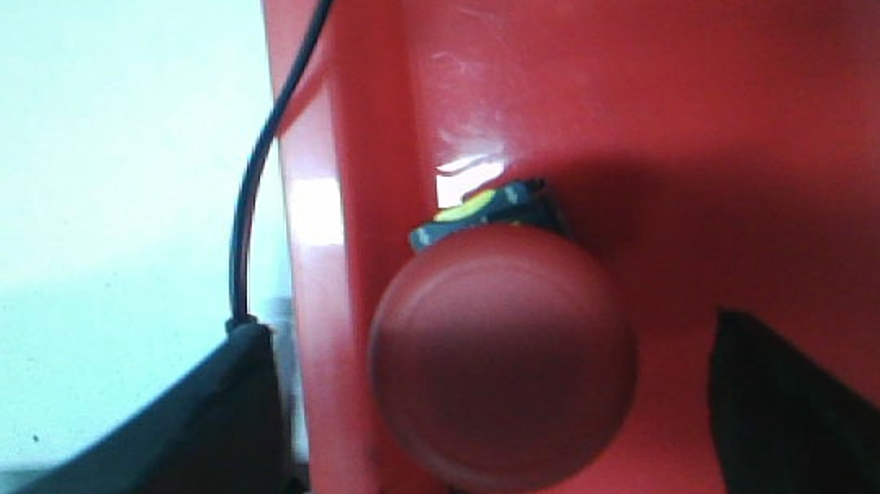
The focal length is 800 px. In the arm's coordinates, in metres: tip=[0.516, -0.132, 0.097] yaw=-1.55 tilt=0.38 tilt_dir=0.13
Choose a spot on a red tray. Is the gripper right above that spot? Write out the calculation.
Red tray: pixel (709, 33)
Going straight down, the gripper lands at: (511, 382)
Error right in the image: about 0.044 m
Error up in the image: about 0.061 m
Image right, in the arm's axes = (cos(yaw), sin(yaw)) = (cos(-1.55), sin(-1.55)) = (0.021, -1.000)
Image up, in the arm's axes = (-sin(yaw), cos(yaw)) = (1.000, 0.021)
Move = error right * image right + error up * image up = 0.044 * (0.021, -1.000) + 0.061 * (1.000, 0.021) = (0.062, -0.043) m
Goal = tip + move = (0.516, -0.132) + (0.062, -0.043) = (0.578, -0.175) m
Length of the move = sqrt(0.062^2 + (-0.043)^2) = 0.075 m
Lined up (within 0.02 m)? 0.075 >= 0.02, so no
